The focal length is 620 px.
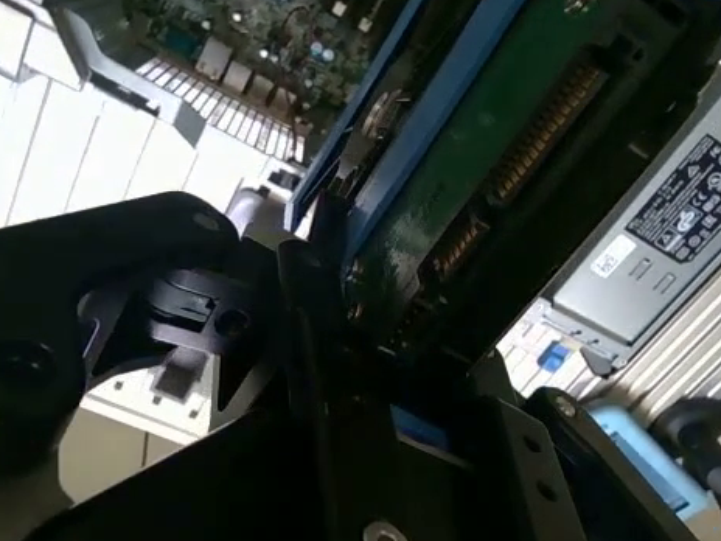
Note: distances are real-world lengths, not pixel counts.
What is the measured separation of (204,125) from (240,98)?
0.113 m

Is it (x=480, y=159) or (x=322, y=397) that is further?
(x=480, y=159)

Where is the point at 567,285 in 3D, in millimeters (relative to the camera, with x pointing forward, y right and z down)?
(365, 122, 9)

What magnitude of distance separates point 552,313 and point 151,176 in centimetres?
32.9

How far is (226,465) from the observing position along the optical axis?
0.076 meters

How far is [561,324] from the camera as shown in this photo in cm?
37.5

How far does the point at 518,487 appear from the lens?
87mm

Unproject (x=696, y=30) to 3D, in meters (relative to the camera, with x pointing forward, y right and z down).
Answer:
(0.087, 0.048, -0.034)

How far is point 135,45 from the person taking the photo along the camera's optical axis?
15.10 inches

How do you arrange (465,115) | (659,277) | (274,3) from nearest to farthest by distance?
(465,115), (659,277), (274,3)

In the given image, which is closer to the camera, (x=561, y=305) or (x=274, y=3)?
(x=561, y=305)

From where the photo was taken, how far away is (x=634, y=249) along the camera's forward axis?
0.357 m

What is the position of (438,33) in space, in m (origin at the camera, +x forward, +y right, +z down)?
(0.147, 0.019, -0.056)

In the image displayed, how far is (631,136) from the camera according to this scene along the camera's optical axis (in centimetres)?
9.4

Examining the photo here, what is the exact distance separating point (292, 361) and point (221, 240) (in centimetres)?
2.9

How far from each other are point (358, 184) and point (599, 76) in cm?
6.9

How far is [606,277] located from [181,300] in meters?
0.313

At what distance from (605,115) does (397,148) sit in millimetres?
50

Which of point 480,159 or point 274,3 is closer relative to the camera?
point 480,159

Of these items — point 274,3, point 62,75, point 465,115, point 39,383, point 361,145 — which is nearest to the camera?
point 39,383

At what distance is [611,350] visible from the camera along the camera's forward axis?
38.5cm

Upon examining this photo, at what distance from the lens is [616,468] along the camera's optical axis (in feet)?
0.355

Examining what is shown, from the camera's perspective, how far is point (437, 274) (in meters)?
0.108
